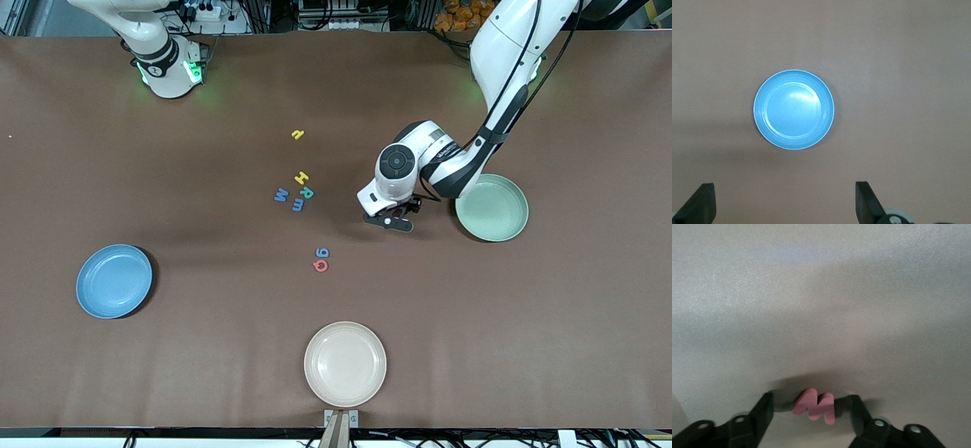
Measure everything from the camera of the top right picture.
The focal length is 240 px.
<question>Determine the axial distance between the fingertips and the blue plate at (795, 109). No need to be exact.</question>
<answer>17 inches</answer>
